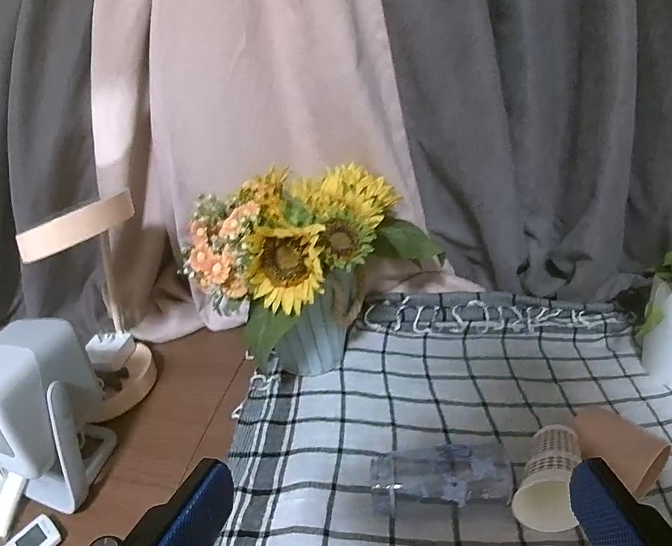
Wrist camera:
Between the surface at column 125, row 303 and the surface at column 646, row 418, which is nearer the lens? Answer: the surface at column 646, row 418
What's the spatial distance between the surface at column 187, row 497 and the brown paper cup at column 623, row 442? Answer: 39.2 cm
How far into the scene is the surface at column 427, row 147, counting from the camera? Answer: 60.6 cm
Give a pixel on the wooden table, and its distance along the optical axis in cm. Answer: column 173, row 419, 50.0 cm
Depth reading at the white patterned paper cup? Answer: 27.2 cm
